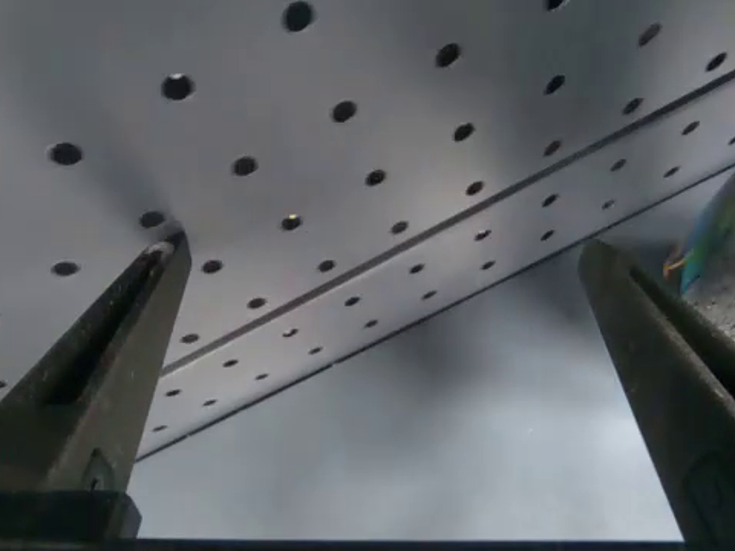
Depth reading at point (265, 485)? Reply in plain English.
It's about 0.195m away.
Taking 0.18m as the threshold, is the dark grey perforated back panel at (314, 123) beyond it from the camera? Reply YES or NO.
NO.
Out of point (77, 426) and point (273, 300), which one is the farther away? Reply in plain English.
Point (273, 300) is further.
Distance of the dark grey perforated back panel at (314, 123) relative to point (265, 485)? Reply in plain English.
roughly 0.147m
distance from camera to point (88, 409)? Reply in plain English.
0.076m, roughly.
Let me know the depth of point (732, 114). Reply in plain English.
The camera is 0.165m from point (732, 114).
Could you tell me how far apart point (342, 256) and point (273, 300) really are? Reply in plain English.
roughly 0.026m
